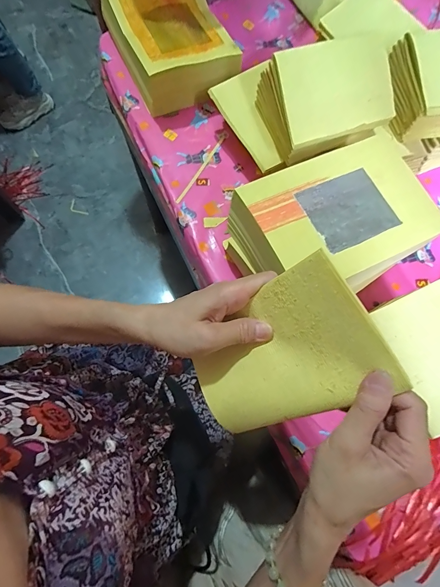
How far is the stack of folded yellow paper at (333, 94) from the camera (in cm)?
46.6
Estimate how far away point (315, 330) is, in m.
0.265
